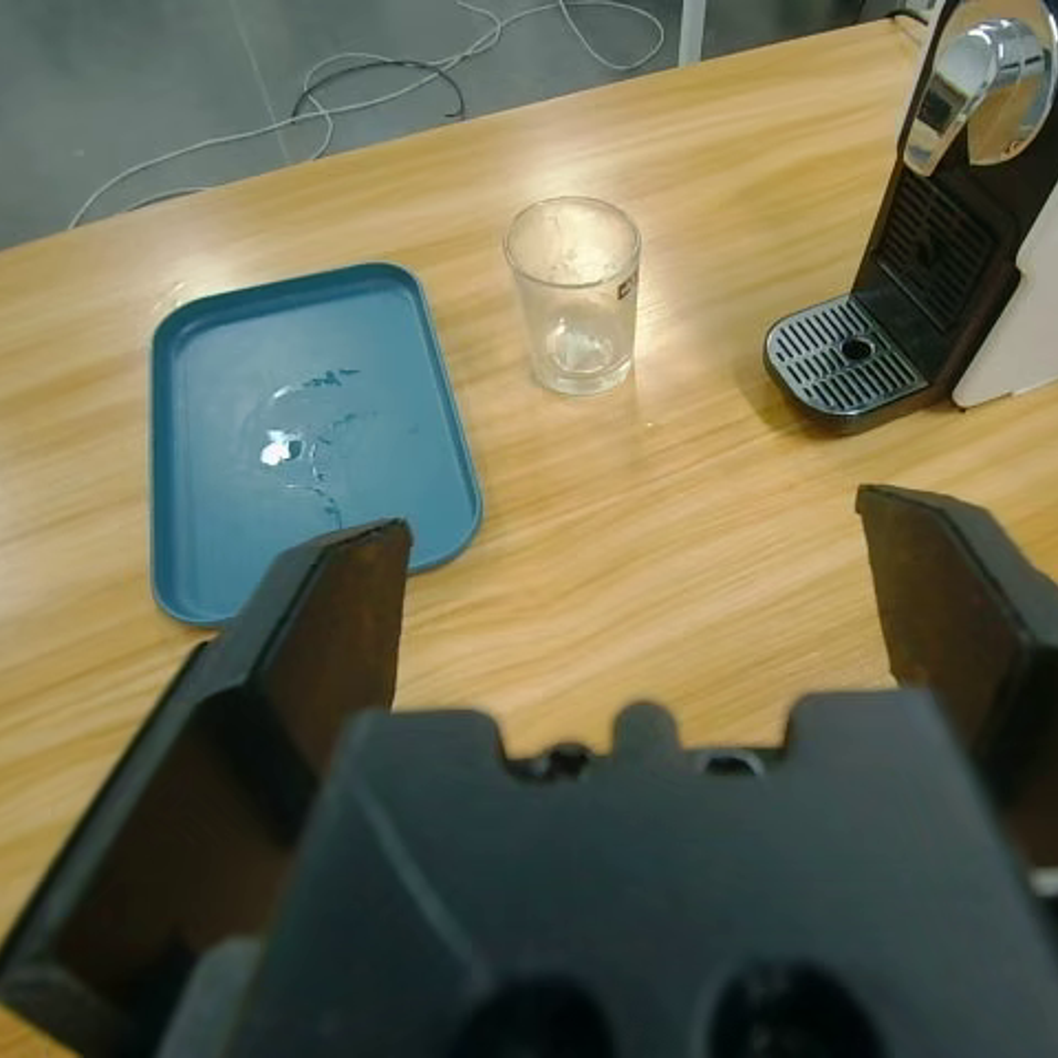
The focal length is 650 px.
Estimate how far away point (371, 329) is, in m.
0.425
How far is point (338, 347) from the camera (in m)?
0.419
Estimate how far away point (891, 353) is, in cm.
38.5
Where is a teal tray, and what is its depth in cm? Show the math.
Pixel: (305, 441)
Endpoints: (149, 478), (453, 396)
Apparent size = sqrt((453 - 149)^2 + (478 - 396)^2) = 315 px
Physical size: about 17.5 cm
Depth = focal length * physical size / apparent size = 650 * 17.5 / 315 = 36.1 cm
